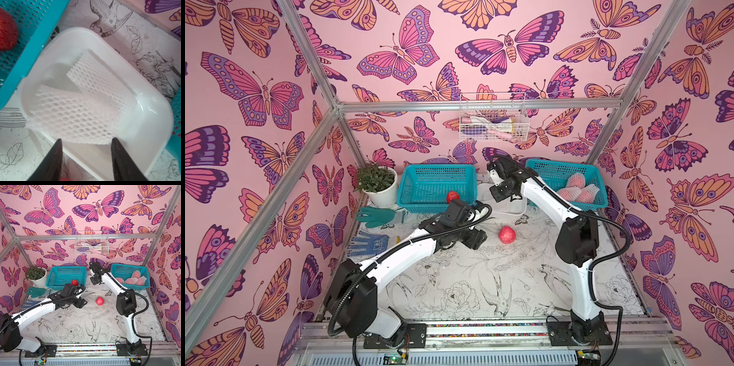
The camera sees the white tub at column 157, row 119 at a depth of 0.200 m.
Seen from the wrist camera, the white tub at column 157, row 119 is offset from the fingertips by 0.129 m right.
